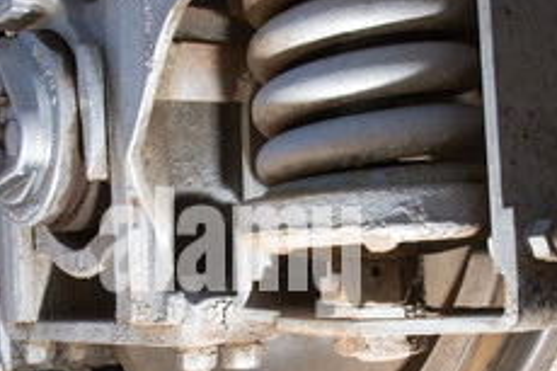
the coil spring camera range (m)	1.3
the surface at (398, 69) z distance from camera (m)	1.3
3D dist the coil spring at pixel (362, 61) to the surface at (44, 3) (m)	0.5
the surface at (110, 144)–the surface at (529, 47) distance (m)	0.5
